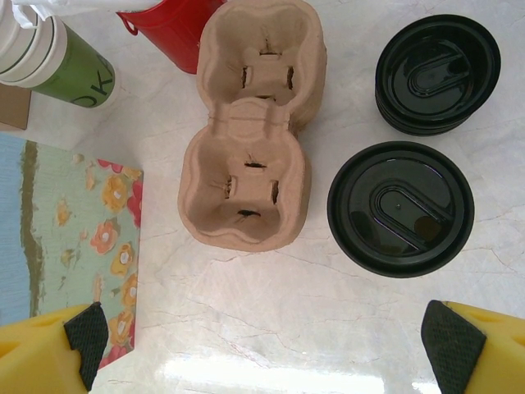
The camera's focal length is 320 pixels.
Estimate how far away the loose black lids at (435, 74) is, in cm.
26.1
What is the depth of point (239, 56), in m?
0.306
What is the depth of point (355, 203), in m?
0.208
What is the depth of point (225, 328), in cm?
34.4
